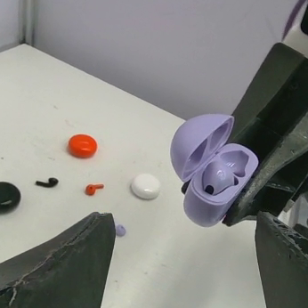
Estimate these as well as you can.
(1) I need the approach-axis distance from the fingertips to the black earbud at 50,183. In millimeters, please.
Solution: 251 mm
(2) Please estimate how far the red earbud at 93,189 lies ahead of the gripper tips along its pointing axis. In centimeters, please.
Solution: 25.3 cm
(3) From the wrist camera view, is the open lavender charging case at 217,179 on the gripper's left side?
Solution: nope
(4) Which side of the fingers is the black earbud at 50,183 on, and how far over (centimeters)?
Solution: 20.5 cm to the left
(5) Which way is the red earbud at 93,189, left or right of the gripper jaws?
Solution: left
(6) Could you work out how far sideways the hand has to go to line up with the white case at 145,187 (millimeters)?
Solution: 63 mm to the left
